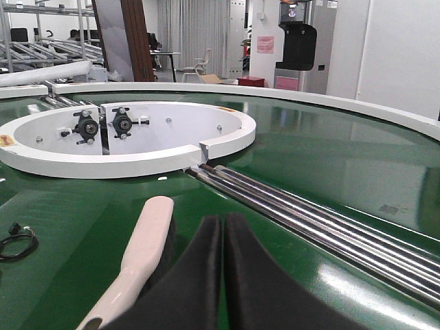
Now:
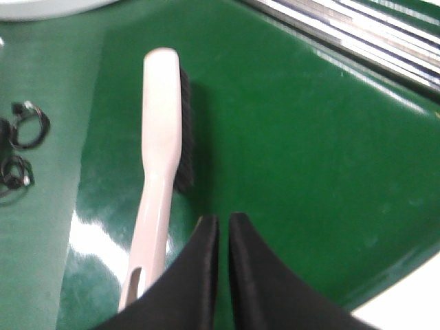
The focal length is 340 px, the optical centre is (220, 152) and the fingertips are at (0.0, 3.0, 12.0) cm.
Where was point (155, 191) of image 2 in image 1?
[126, 278]
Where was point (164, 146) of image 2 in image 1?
[146, 251]
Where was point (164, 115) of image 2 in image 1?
[152, 232]
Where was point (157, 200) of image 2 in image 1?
[128, 283]
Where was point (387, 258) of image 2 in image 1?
out of view
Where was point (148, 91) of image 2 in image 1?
[142, 217]
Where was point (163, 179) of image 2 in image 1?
[137, 271]
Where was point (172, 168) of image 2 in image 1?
[149, 267]
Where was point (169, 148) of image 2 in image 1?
[150, 253]
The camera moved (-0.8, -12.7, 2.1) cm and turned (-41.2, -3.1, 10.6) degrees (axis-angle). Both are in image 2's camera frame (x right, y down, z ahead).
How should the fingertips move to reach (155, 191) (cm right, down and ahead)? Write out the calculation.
Match in image 1: (126, 278)
Lens distortion: small
Corrected for the turn = (126, 278) rotated by (41.2, 3.1, -10.6) degrees = (148, 37)
Disparity in y = 37 - 191 = -154 px
Pixels from centre = 37 - 152 = -115 px
Depth = (focal length * move down - pixels from centre * move ahead) / disparity = (340 * (-12.7) - (-115) * 2.1) / (-154) = (-4318 - (-241.5)) / (-154) = -4076.5 / (-154) = 26.5 cm
Right of the camera = (x - centre x) * depth / focal length = (155 - 220) * 26.5 / 340 = -5.1 cm
Down from the camera = (y - centre y) * depth / focal length = (191 - 152) * 26.5 / 340 = 3.0 cm
From the fingertips = (right, down, depth) - fingertips = (-5.1, 3.0, 26.5) - (0.0, 3.0, 12.0) = (-5.1, 0.0, 14.5) cm
Would the fingertips close on that exact spot? no
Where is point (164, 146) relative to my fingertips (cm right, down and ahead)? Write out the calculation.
Match in image 1: (146, 251)
Lens distortion: small
Corrected for the turn = (146, 251) rotated by (41.2, 3.1, -10.6) degrees = (159, 7)
Disparity in y = 7 - 146 = -139 px
Pixels from centre = 7 - 152 = -145 px
Depth = (focal length * move down - pixels from centre * move ahead) / disparity = (340 * (-12.7) - (-145) * 2.1) / (-139) = (-4318 - (-304.5)) / (-139) = -4013.5 / (-139) = 28.9 cm
Right of the camera = (x - centre x) * depth / focal length = (164 - 220) * 28.9 / 340 = -4.8 cm
Down from the camera = (y - centre y) * depth / focal length = (146 - 152) * 28.9 / 340 = -0.5 cm
From the fingertips = (right, down, depth) - fingertips = (-4.8, -0.5, 28.9) - (0.0, 3.0, 12.0) = (-4.8, -3.5, 16.9) cm
Would the fingertips close on that exact spot? no
